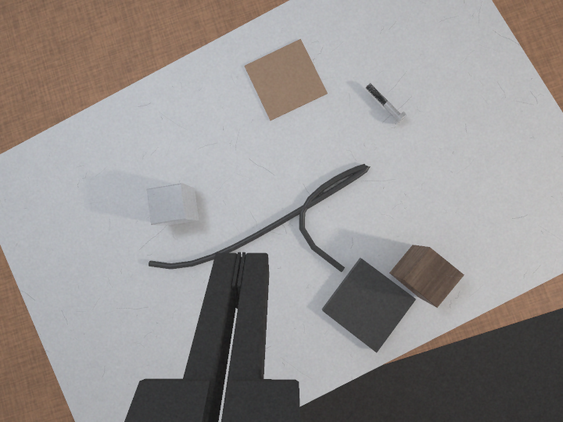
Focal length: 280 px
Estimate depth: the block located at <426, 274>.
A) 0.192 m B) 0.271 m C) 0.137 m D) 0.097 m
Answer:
B
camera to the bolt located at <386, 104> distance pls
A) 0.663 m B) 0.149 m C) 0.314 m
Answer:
C
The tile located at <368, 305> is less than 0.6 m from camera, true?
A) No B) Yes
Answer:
B
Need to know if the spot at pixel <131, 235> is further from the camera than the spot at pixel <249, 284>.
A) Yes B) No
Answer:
A
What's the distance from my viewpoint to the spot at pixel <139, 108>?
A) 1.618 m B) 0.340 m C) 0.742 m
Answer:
B
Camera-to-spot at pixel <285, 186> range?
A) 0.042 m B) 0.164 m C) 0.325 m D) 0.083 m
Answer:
C
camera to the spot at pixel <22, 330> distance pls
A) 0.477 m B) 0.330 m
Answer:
B
